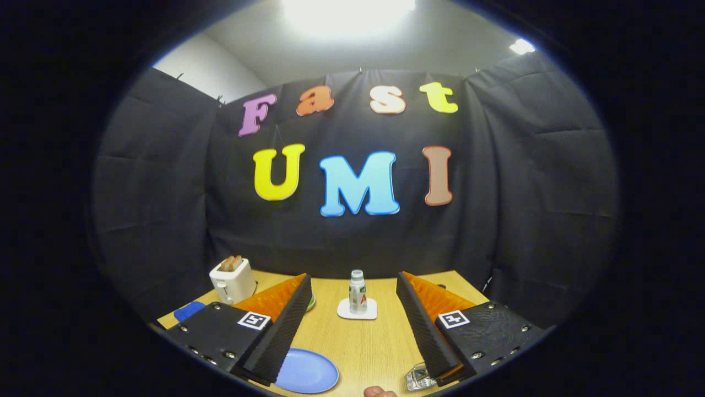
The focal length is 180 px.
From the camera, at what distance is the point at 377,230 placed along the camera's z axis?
77.8cm

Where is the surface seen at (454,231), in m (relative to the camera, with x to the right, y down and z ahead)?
(0.453, 0.139, 0.744)

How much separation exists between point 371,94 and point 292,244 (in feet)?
3.191

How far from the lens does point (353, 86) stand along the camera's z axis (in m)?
0.798

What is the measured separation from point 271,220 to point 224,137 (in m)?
0.786

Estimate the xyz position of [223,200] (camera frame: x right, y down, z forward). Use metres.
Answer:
(-0.806, -0.037, 0.879)

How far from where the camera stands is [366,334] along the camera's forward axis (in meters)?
0.402

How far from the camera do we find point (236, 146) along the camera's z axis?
88.3 centimetres

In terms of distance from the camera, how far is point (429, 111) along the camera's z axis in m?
0.743

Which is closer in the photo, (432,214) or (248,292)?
(248,292)

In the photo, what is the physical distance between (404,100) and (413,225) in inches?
28.34

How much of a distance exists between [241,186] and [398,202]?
0.841 metres

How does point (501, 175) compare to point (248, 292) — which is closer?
point (248, 292)

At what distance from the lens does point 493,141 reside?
0.661m

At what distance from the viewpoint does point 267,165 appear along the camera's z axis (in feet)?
2.759

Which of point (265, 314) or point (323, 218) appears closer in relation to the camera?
point (265, 314)

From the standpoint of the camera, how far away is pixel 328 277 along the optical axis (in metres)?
0.812

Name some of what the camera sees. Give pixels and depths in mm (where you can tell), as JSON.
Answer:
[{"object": "white toaster", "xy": [233, 280], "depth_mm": 466}, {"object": "small white bottle", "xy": [357, 291], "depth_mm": 496}, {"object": "wire cutlery holder", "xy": [418, 379]}, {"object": "blue plate", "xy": [306, 372]}, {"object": "wooden table", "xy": [363, 344]}]
